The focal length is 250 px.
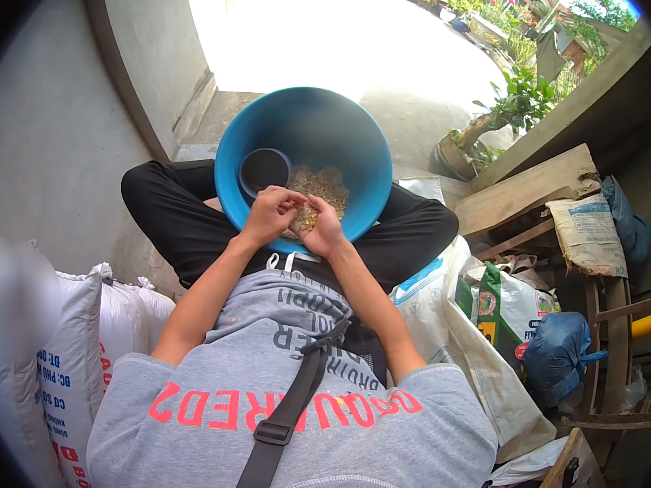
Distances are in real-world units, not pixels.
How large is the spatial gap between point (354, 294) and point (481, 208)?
3.369 feet

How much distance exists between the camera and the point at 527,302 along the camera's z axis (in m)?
0.549

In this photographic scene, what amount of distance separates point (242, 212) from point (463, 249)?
868mm

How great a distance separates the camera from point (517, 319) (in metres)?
0.535

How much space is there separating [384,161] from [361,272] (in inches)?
9.83

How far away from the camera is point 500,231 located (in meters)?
1.345

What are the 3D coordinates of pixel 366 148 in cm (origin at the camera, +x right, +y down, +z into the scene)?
(9.5, -22.4, 54.9)

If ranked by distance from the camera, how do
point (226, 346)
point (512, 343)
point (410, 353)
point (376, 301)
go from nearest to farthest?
point (226, 346)
point (410, 353)
point (376, 301)
point (512, 343)

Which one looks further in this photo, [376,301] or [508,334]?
[508,334]

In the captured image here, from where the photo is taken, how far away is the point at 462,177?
1.425 meters

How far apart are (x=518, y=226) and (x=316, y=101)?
145.5 centimetres

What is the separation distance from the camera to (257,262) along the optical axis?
463 millimetres

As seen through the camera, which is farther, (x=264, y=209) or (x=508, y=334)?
(x=508, y=334)

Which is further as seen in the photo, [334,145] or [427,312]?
[427,312]

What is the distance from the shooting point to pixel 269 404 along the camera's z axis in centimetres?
20.4

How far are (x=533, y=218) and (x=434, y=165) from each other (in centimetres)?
78.1

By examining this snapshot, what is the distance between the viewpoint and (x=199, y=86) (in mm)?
1281

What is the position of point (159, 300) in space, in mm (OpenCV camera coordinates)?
(-578, 191, 712)

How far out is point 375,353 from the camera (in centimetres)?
41.5

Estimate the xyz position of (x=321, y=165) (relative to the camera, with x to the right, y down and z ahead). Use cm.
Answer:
(-1.1, -20.8, 63.7)

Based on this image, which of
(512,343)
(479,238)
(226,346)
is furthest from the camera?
(479,238)

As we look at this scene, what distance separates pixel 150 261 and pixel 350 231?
3.259 feet

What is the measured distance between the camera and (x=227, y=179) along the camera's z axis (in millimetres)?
503
